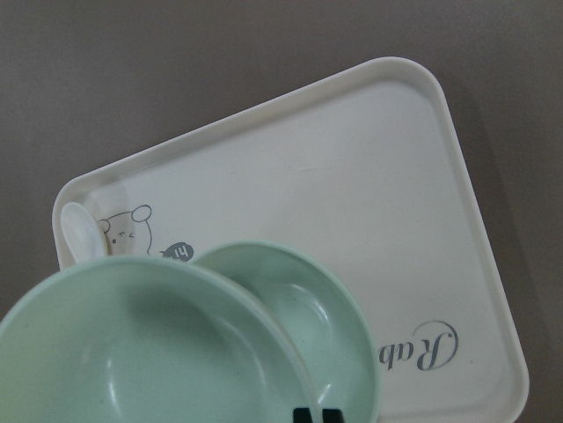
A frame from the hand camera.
<question>I'm trying to tell which is farther from the camera, the spot at 324,34 or the spot at 105,99.
(A) the spot at 105,99
(B) the spot at 324,34</question>
<answer>A</answer>
<question>camera to the spot at 279,51 distance pls
(A) 42 cm
(B) 28 cm
(C) 18 cm
(D) 63 cm</question>
<answer>B</answer>
<question>Out of the spot at 14,376 and the spot at 379,58, which is closer in?
(A) the spot at 379,58
(B) the spot at 14,376</question>
<answer>B</answer>
<question>Between the spot at 255,366 and the spot at 378,143, which is nearer the lens?
(A) the spot at 255,366
(B) the spot at 378,143</question>
<answer>A</answer>
<question>What is the direct line distance between the spot at 379,58 and the spot at 14,376?
(A) 50 cm
(B) 98 cm
(C) 25 cm</question>
<answer>C</answer>
